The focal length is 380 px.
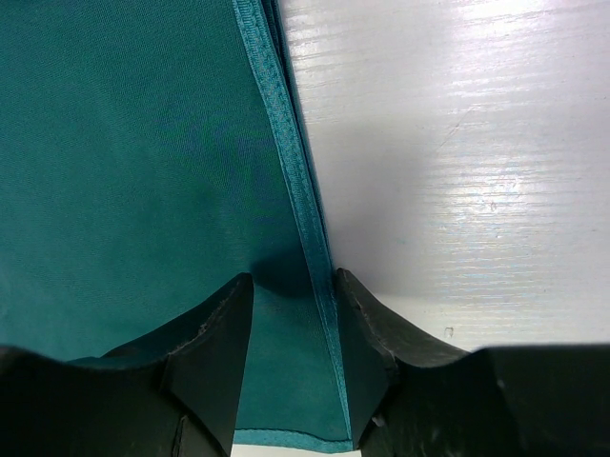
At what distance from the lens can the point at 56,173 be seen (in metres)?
0.15

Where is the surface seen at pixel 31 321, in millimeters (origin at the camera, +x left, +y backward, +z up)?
(154, -209, -51)

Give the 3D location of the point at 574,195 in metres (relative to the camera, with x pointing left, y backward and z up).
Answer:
(-0.084, -0.117, 0.011)

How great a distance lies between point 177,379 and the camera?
0.06m

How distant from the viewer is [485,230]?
0.13 meters

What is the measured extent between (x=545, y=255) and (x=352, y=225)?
0.07 meters

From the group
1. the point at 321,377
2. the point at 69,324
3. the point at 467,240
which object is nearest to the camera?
the point at 467,240

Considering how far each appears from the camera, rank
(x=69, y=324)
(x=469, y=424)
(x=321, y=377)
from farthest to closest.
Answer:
(x=69, y=324) → (x=321, y=377) → (x=469, y=424)

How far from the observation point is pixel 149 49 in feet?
0.41

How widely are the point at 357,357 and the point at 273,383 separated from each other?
0.11 metres

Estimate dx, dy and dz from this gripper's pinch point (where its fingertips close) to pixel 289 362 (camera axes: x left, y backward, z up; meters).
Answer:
(0.003, -0.027, -0.042)

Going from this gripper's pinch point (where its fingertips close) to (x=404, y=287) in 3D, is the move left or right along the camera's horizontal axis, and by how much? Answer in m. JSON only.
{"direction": "right", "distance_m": 0.043}

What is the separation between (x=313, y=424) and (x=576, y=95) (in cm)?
17.7

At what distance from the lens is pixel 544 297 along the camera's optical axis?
5.28 inches

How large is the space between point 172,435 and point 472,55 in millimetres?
118

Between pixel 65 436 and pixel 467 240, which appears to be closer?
pixel 65 436

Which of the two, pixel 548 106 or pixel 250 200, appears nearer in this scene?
pixel 548 106

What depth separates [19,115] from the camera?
0.480ft

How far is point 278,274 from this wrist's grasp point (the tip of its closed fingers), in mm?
9

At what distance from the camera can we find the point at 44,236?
17.3cm

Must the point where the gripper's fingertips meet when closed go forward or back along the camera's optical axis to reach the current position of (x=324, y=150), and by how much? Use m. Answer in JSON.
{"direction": "back", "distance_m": 0.021}

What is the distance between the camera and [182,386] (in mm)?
65

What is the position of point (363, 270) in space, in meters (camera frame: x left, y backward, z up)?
(-0.022, -0.146, -0.015)

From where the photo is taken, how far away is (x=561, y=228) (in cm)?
12.2

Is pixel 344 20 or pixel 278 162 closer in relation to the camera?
pixel 344 20

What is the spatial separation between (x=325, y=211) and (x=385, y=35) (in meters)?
0.06

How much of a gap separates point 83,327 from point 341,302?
0.506 feet
